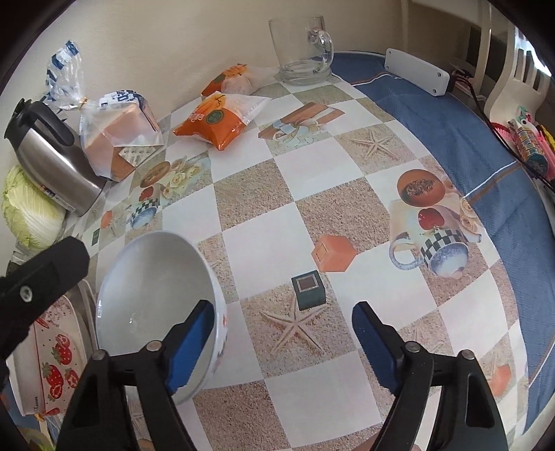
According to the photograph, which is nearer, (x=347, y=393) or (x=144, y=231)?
(x=347, y=393)

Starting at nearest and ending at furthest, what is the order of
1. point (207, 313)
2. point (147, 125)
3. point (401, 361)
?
point (401, 361)
point (207, 313)
point (147, 125)

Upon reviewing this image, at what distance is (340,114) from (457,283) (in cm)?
21.4

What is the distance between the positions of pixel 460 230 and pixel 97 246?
0.420 meters

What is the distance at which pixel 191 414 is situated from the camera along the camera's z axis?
121 millimetres

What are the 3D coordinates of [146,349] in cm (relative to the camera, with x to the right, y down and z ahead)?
(-5.2, 4.0, 6.2)

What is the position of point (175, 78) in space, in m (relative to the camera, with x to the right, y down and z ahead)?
(-0.199, -0.312, 0.273)

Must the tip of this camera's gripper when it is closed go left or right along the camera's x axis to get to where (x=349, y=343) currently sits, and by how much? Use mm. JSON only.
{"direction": "right", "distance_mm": 44}

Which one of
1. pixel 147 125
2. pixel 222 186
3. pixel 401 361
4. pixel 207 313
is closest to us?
pixel 401 361

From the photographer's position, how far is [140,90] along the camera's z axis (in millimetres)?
257

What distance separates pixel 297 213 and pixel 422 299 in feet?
0.384

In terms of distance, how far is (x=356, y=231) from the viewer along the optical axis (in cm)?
15.4

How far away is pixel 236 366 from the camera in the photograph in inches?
5.23

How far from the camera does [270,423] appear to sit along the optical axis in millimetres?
111

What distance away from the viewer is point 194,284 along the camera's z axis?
0.447 ft

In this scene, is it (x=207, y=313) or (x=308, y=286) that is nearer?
(x=207, y=313)

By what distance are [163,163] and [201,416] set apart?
0.293 m

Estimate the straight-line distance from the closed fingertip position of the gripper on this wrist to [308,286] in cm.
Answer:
2.5

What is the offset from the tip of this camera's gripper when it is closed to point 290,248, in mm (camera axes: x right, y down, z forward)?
(6, -33, 30)

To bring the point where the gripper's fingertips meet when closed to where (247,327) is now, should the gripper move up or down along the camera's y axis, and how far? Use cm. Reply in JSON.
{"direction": "down", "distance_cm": 2.3}

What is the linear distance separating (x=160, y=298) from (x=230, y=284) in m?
0.059

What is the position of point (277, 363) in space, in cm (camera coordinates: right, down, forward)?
(-0.3, 8.1, 12.9)

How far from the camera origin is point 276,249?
0.162 m

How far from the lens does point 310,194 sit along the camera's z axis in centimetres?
17.4

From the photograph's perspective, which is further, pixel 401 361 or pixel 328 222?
pixel 328 222

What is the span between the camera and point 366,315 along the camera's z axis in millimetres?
89

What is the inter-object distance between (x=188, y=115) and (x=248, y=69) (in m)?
0.126
